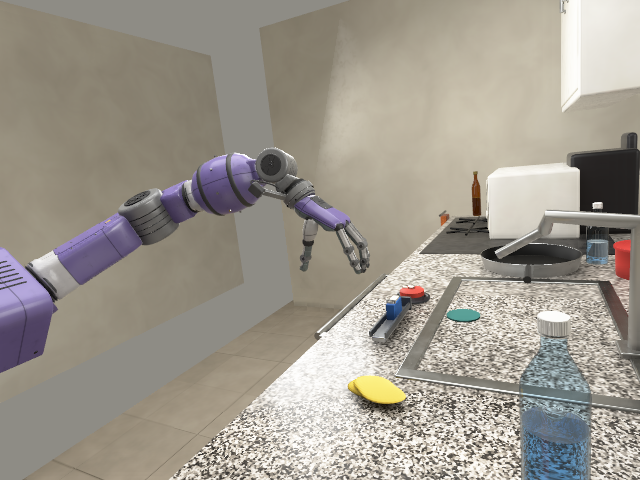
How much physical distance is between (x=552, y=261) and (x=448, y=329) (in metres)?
0.740

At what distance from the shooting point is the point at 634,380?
774 mm

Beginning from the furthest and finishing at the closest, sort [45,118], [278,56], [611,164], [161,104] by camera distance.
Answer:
[161,104], [278,56], [45,118], [611,164]

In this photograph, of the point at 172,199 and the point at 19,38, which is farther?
the point at 19,38

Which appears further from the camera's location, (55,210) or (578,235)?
(55,210)

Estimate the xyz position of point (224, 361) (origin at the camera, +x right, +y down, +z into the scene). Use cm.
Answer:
(-71.1, 90.5, 306.2)

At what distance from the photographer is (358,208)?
358.7 cm

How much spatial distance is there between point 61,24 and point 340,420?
12.393 ft

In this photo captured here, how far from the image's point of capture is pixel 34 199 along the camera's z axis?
3.017 metres

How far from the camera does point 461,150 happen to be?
122.35 inches

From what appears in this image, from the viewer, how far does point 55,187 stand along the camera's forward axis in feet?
10.335

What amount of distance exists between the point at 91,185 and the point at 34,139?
52.2 centimetres

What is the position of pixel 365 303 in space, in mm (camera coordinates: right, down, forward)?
(149, 208, 1345)

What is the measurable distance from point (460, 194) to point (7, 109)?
3.328 m

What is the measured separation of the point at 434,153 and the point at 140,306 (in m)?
2.928

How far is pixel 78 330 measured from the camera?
3295 mm

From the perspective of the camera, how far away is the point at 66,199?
3.223 meters

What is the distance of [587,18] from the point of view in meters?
1.459

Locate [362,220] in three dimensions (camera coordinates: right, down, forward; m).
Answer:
(0.371, -0.170, 3.594)

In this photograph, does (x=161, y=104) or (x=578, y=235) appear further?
(x=161, y=104)

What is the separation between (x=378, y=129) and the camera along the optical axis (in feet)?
11.026

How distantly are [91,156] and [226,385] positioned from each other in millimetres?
2202

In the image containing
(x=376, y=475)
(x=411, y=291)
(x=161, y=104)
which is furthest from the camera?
(x=161, y=104)
